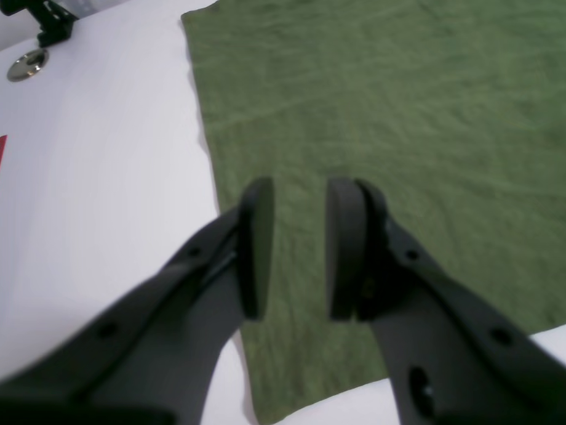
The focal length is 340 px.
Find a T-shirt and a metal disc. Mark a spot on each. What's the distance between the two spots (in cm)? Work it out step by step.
T-shirt: pixel (458, 122), depth ≈ 27.9 cm
Metal disc: pixel (27, 65), depth ≈ 48.0 cm
Difference across the image ≈ 55.3 cm
Depth difference = 48.0 − 27.9 = 20.1 cm
Straight-line distance = √(difference across the image² + depth difference²) = √(55.3² + 20.1²) = 58.8 cm
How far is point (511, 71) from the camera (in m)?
0.288
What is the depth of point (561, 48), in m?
0.286
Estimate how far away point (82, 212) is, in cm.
33.2
